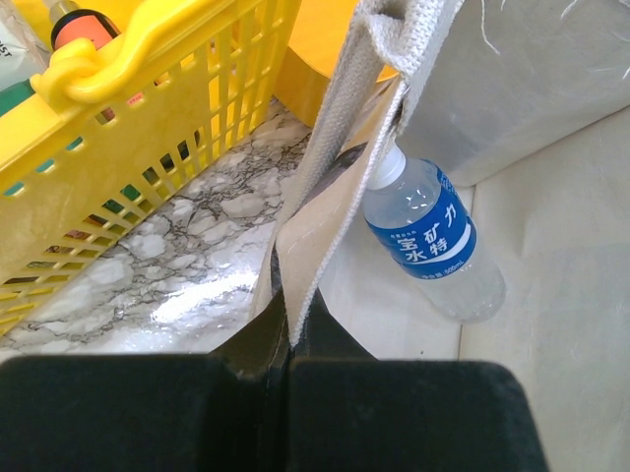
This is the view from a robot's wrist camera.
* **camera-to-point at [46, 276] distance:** 27.4 cm
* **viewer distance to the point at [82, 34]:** 30.9 cm
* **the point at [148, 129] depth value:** 20.9 cm
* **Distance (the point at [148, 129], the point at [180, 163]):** 8.8 cm
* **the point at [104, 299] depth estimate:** 33.9 cm
